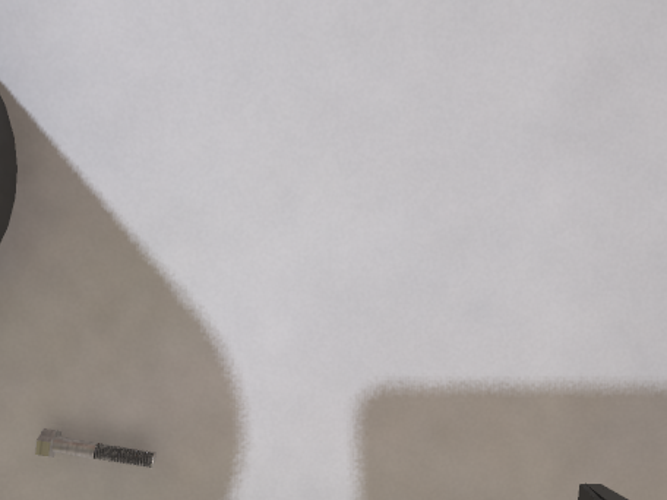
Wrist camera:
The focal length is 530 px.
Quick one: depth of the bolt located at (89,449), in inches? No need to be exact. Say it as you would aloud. Four inches
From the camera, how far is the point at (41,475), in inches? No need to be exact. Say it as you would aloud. Four inches
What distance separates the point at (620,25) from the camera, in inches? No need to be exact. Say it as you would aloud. Four inches
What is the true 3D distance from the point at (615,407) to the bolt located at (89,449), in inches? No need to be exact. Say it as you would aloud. Four inches
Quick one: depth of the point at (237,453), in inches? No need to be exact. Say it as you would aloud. Four inches
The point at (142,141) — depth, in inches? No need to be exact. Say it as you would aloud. Four inches
